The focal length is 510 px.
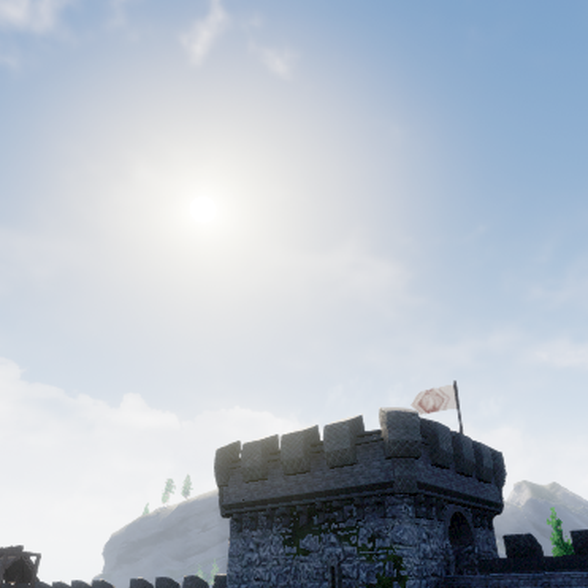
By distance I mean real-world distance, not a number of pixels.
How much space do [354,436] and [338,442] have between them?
73cm

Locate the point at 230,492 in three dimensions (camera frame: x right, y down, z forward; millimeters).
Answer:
(-3006, 10008, 25077)

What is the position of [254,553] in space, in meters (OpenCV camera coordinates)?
(-1.71, 12.20, 23.24)

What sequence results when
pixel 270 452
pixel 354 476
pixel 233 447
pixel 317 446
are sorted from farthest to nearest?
pixel 233 447, pixel 270 452, pixel 317 446, pixel 354 476

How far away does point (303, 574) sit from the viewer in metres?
21.2

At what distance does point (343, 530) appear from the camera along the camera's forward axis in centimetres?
2078

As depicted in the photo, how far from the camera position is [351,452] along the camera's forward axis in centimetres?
2097

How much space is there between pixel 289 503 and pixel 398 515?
17.6 ft

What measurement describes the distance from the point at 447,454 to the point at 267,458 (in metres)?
8.47

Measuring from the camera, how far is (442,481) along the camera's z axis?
851 inches

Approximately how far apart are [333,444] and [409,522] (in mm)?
4343

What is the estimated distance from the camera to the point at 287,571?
21723 millimetres

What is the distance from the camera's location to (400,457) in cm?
1986

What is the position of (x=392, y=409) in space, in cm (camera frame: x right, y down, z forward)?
(425, 505, 2103)

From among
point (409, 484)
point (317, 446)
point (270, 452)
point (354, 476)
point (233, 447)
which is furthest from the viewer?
point (233, 447)

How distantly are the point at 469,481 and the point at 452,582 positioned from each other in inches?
210

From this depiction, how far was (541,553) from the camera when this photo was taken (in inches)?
879

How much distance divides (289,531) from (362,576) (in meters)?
4.19

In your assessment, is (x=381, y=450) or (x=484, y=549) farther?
(x=484, y=549)

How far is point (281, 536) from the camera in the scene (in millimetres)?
22655

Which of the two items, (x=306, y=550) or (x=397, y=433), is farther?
(x=306, y=550)

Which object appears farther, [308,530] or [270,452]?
[270,452]

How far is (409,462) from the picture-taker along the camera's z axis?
19.8 metres
